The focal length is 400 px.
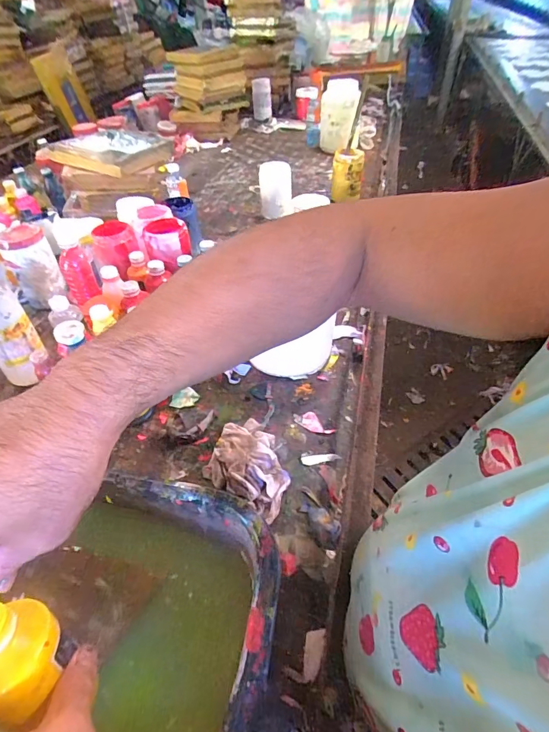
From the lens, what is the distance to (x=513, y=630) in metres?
0.24

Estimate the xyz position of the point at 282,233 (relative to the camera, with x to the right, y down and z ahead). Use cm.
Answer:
(0.6, -9.7, 29.5)

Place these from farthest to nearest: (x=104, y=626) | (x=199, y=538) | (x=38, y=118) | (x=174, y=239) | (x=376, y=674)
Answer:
(x=38, y=118)
(x=174, y=239)
(x=199, y=538)
(x=104, y=626)
(x=376, y=674)

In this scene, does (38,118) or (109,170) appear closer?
(109,170)

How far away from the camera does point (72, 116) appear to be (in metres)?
2.27

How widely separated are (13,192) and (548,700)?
5.376ft

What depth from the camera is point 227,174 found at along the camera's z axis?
1.66 meters

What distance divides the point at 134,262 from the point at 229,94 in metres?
1.61

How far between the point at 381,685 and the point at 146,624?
0.23m

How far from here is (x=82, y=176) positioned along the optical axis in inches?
45.01

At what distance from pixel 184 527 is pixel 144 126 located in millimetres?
2248

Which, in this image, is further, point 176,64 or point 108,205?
point 176,64

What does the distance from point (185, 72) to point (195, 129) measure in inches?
12.41

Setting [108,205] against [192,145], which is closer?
[108,205]

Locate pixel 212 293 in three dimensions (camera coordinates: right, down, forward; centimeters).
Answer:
(-4.1, -4.8, 26.6)

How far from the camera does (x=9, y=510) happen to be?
0.651 ft

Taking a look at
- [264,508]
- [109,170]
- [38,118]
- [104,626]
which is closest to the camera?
[104,626]

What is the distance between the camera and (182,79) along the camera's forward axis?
2.08 metres

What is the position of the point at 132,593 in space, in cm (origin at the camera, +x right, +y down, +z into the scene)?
(-14.7, 23.6, 41.8)

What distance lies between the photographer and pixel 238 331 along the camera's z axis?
28.1 centimetres

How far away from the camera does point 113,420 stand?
229 mm

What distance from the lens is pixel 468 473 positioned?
30.9cm

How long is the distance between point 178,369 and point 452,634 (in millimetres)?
266
